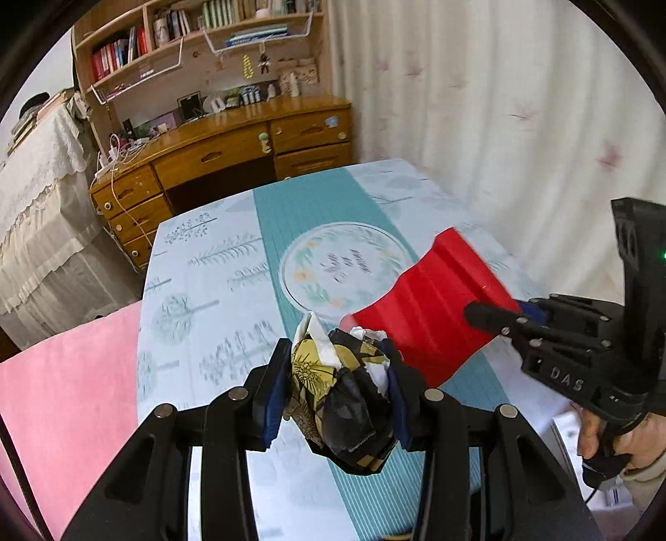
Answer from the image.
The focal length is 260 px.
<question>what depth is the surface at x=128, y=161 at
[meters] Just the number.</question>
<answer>0.747</answer>
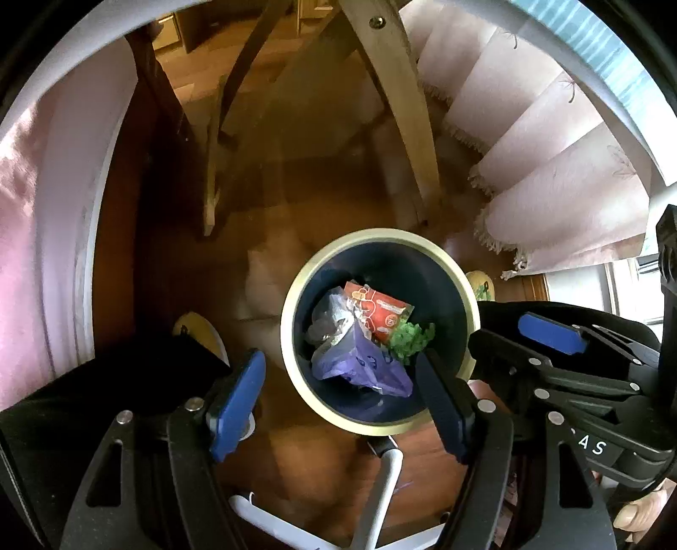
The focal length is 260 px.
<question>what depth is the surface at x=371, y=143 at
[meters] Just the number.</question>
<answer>0.612</answer>
